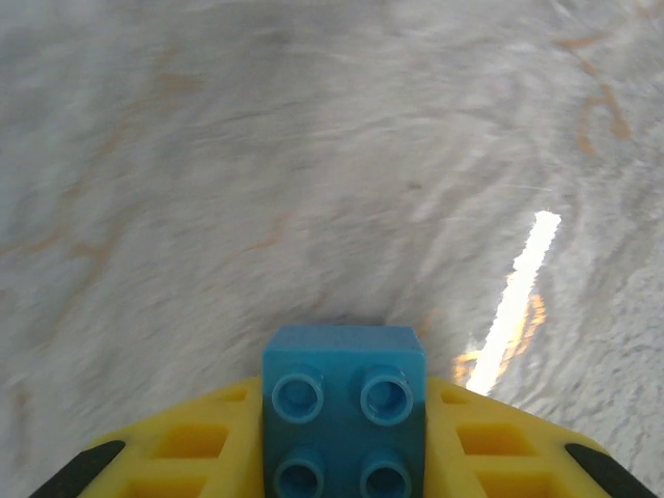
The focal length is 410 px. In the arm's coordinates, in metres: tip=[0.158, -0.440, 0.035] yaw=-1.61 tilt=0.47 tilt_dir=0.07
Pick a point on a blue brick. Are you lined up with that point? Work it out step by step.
Blue brick: pixel (344, 388)
Spot straight below the gripper: (342, 402)
Gap right in the image ≈ 0.002 m
Gap up in the image ≈ 0.009 m
Image right, in the arm's axes = (cos(yaw), sin(yaw)) = (cos(-1.61), sin(-1.61)) = (-0.039, -0.999)
Image up, in the arm's axes = (-sin(yaw), cos(yaw)) = (0.999, -0.039)
Move = gap right × image right + gap up × image up = 0.002 × (-0.039, -0.999) + 0.009 × (0.999, -0.039) = (0.009, -0.002) m
New position = tip + move = (0.158, -0.440) + (0.009, -0.002) = (0.167, -0.442) m
Length of the move = √(0.009² + (-0.002)²) = 0.009 m
Lined up (within 0.02 m)? 0.009 < 0.02, so yes
